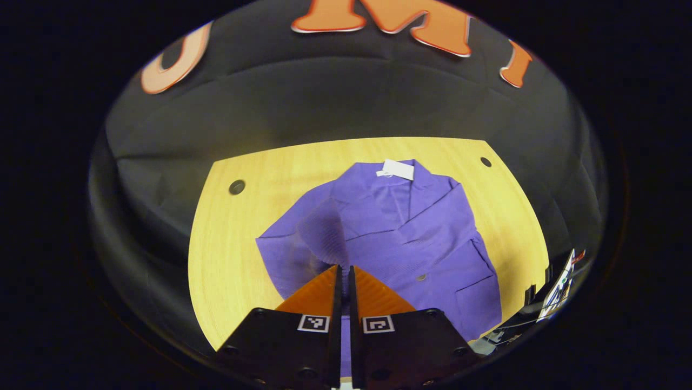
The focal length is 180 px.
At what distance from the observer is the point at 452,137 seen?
2.023 feet

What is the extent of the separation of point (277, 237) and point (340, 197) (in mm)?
194

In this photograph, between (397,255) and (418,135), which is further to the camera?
(418,135)

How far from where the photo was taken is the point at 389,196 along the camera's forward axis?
0.45 meters

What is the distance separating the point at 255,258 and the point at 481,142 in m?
1.08

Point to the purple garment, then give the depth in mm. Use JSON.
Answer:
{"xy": [400, 238], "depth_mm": 367}

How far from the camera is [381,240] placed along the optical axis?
365 mm

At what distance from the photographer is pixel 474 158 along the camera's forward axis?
55.7 cm

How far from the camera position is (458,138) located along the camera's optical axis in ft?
2.06

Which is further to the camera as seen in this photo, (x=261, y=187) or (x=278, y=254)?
(x=261, y=187)

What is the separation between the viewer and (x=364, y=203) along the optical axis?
1.417 ft

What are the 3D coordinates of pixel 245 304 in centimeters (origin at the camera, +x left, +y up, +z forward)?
(22.6, -26.9, 27.2)

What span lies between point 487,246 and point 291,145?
71.9 centimetres

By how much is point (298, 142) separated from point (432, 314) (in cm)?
60.8

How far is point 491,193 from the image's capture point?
1.482 ft

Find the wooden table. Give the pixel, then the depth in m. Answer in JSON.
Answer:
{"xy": [232, 243], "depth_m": 0.360}

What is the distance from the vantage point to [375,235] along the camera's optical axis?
37.4 centimetres

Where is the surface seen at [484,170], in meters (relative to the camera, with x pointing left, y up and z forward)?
(-0.547, 0.129, 0.516)
